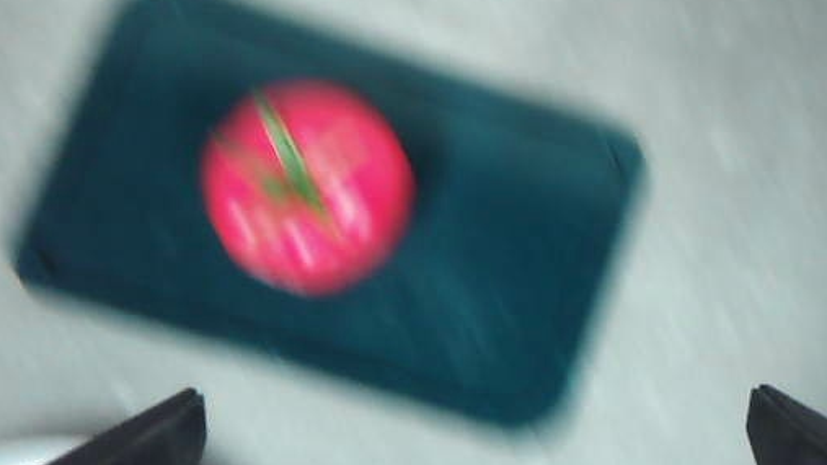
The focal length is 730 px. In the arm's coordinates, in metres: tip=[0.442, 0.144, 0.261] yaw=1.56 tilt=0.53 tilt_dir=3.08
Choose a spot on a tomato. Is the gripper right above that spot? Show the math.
Tomato: pixel (309, 186)
Going straight down, the gripper lands at: (461, 372)
Error right in the picture ≈ -0.061 m
Error up in the picture ≈ 0.071 m
Picture right, in the arm's axes = (cos(yaw), sin(yaw)) = (cos(1.56), sin(1.56)) = (0.011, 1.000)
Picture up, in the arm's axes = (-sin(yaw), cos(yaw)) = (-1.000, 0.011)
Move = error right · picture right + error up · picture up = -0.061 · (0.011, 1.000) + 0.071 · (-1.000, 0.011) = (-0.072, -0.060) m
Target = tip + move = (0.442, 0.144) + (-0.072, -0.060) = (0.370, 0.084) m
Length of the move = √((-0.072)² + (-0.060)²) = 0.094 m
Lined up (within 0.02 m)? 0.094 ≥ 0.02, so no
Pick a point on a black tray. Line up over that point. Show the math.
Black tray: pixel (468, 325)
Going straight down, the gripper lands at: (461, 372)
Error right in the picture ≈ 0.003 m
Error up in the picture ≈ 0.022 m
Picture right, in the arm's axes = (cos(yaw), sin(yaw)) = (cos(1.56), sin(1.56)) = (0.011, 1.000)
Picture up, in the arm's axes = (-sin(yaw), cos(yaw)) = (-1.000, 0.011)
Move = error right · picture right + error up · picture up = 0.003 · (0.011, 1.000) + 0.022 · (-1.000, 0.011) = (-0.022, 0.003) m
Target = tip + move = (0.442, 0.144) + (-0.022, 0.003) = (0.420, 0.147) m
Length of the move = √((-0.022)² + 0.003²) = 0.022 m
Lined up to begin with (within 0.02 m)? 0.022 ≥ 0.02, so no
